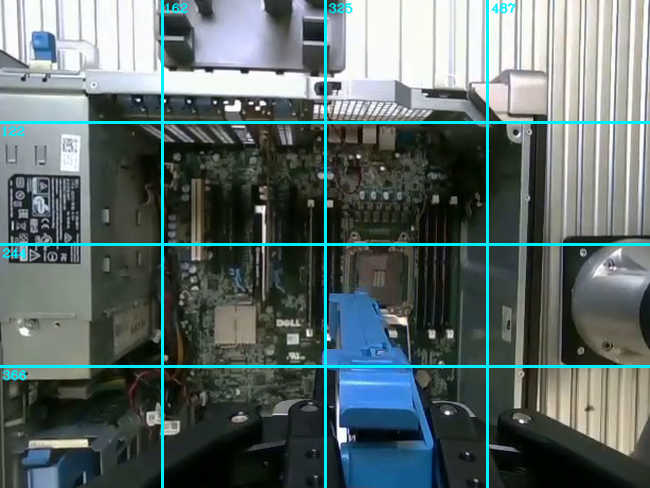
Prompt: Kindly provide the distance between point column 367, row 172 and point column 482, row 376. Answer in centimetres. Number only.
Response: 24.5

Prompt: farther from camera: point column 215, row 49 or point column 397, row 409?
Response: point column 215, row 49

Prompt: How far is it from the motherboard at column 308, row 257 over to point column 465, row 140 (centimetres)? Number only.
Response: 20.3

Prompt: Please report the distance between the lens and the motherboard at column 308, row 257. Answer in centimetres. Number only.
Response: 46.7

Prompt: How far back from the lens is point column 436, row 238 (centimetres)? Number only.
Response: 47.8

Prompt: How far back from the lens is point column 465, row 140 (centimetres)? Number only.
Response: 41.1

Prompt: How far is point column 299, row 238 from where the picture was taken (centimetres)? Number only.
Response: 46.6

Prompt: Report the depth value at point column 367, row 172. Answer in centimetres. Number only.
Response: 46.9

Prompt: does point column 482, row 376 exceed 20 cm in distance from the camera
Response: Yes.

